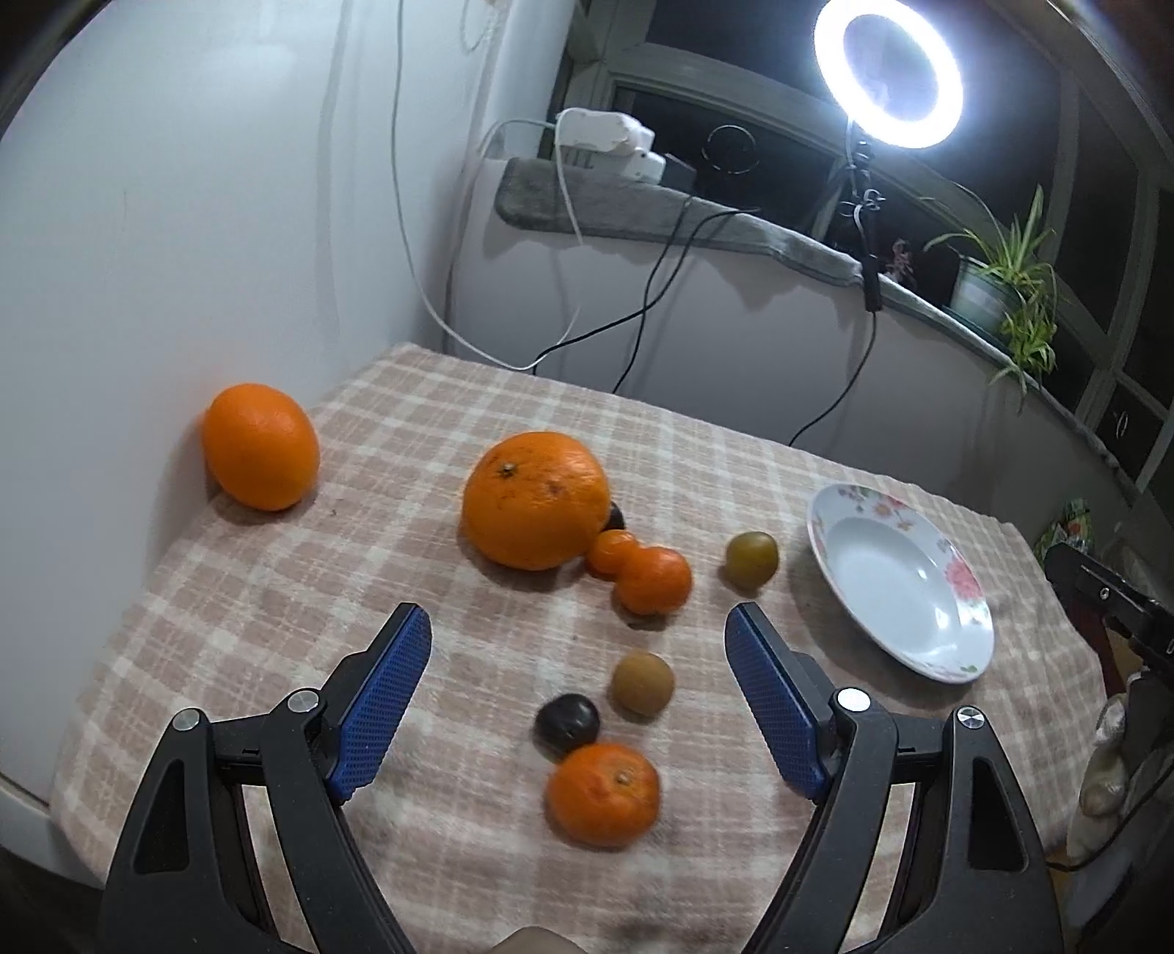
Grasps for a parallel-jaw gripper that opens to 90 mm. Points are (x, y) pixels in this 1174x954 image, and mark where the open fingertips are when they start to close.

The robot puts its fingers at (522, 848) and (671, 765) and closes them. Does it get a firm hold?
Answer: Yes

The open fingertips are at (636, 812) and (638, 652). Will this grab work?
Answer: No

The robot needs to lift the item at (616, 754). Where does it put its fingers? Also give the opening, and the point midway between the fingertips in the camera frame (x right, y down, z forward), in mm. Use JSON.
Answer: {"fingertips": [[544, 743], [655, 860]], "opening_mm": 62, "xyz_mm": [6, 113, 132]}

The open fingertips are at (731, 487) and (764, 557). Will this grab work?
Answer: No

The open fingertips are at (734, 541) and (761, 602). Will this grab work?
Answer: Yes

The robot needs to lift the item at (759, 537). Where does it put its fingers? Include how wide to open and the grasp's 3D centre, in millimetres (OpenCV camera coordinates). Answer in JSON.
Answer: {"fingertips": [[737, 530], [774, 617]], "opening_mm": 69, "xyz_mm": [102, 50, 247]}

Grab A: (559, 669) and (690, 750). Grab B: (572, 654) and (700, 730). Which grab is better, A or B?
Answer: B

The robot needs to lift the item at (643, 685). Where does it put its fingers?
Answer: [[592, 657], [685, 719]]

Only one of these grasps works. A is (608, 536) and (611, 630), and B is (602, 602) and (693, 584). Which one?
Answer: B

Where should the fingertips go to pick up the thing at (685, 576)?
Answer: [[650, 543], [650, 654]]

